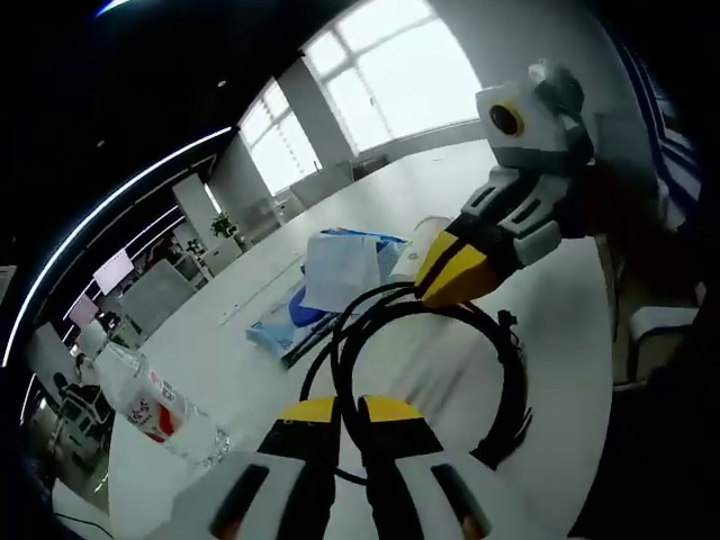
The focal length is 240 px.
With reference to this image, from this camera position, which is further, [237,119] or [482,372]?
[237,119]

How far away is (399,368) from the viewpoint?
18.8cm

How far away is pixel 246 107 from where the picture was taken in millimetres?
3195

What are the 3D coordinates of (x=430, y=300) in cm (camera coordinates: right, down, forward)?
(4.3, 1.0, 13.5)

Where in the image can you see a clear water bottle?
(152, 405)

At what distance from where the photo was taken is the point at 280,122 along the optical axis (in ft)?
10.06

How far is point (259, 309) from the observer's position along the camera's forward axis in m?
0.41

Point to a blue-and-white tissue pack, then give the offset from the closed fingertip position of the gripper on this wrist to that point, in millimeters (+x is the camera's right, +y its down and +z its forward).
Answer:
[338, 264], offset (-20, -73, 161)

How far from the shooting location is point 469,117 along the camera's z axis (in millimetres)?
1578

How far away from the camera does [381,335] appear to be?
0.23 m

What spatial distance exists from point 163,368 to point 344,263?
0.51 meters

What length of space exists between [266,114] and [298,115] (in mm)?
953

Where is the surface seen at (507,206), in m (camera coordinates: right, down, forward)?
(0.105, -0.054, 0.134)

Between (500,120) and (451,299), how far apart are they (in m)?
0.13

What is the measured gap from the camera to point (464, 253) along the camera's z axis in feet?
0.42

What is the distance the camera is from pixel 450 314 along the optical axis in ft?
0.47

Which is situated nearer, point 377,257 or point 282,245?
point 377,257

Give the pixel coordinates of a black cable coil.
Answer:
(506, 371)

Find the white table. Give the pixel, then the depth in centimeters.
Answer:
[225, 360], 31.4 centimeters

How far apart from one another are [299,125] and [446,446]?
379.4 cm

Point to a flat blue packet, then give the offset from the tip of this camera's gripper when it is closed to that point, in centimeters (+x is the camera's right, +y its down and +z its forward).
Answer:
(276,326), offset (-10.5, 0.7, 17.7)
